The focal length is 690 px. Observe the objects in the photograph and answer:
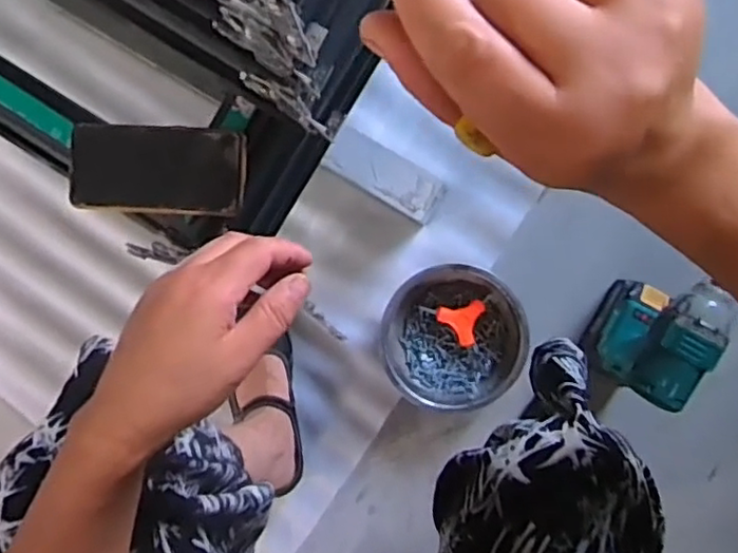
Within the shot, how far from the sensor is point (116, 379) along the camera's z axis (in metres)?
0.36

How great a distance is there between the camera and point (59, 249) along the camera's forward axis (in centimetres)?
97.3

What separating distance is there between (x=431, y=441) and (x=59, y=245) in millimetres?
575

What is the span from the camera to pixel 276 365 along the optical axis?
87.9cm

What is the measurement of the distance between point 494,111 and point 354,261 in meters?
0.70

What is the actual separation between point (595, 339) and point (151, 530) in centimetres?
56.2

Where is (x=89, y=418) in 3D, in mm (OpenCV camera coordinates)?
(-141, 72, 357)

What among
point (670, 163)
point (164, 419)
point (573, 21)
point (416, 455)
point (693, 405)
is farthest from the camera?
point (416, 455)

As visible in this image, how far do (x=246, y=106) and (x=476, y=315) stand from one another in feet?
1.32

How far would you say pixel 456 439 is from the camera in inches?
35.81

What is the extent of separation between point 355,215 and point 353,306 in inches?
4.66

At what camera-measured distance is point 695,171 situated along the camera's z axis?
9.98 inches

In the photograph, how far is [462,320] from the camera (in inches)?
34.39

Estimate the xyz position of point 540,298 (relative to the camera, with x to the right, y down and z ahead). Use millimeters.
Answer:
(224, 28, 892)

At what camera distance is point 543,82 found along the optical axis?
19.9 cm

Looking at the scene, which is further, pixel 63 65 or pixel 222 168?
pixel 63 65

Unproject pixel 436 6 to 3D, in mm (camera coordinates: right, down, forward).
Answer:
(20, -81, 205)

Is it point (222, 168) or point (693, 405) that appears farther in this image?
point (693, 405)

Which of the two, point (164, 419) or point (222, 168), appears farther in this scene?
point (222, 168)

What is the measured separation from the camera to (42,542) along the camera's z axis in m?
0.36

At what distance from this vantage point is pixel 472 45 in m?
0.20

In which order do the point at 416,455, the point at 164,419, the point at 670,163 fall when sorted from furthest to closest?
the point at 416,455 → the point at 164,419 → the point at 670,163

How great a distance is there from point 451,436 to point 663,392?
349 mm
